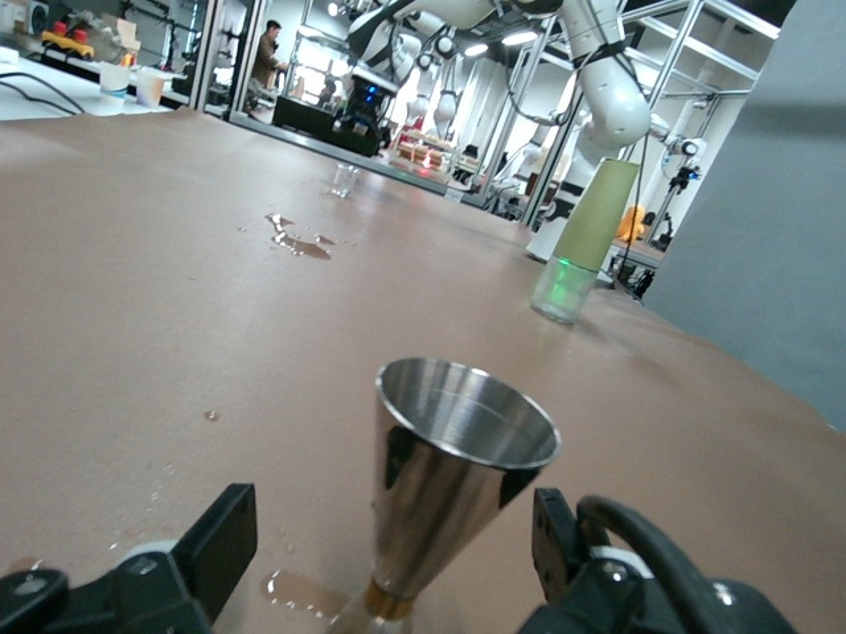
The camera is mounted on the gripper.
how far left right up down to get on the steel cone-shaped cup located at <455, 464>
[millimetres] 16 to the right, 38 up
